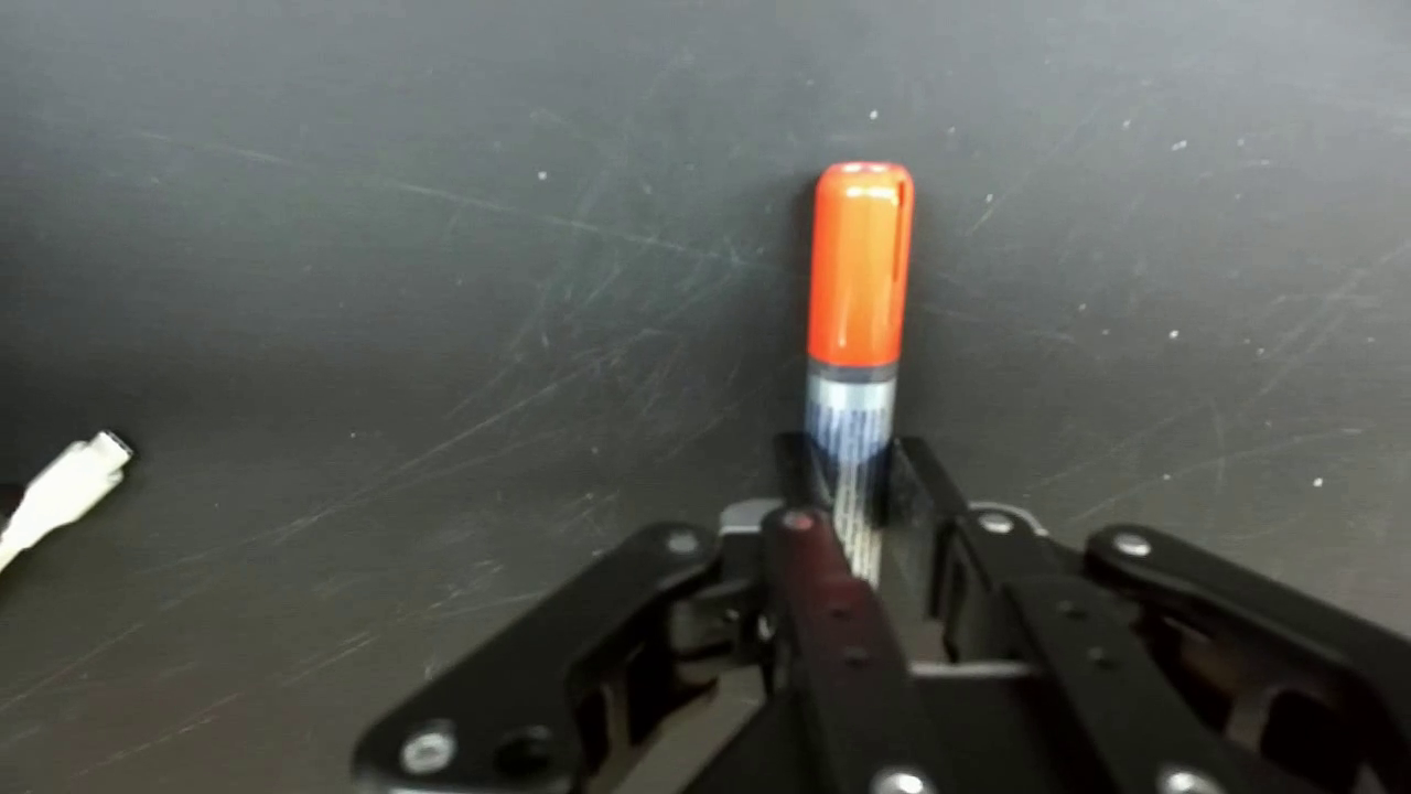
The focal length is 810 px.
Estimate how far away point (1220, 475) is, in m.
0.189
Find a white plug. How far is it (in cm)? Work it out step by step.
Location: (67, 491)
Opposite edges: (36, 476), (75, 520)
Size in the image = √((75 - 36)² + (520 - 476)²) = 59 px
True size ≈ 1.2 cm
Distance = focal length · true size / size in the image = 810 · 1.2 / 59 = 16.5 cm
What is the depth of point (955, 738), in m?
0.086
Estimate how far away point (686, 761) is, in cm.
22.0
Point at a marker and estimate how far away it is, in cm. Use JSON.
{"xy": [850, 381], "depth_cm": 16.0}
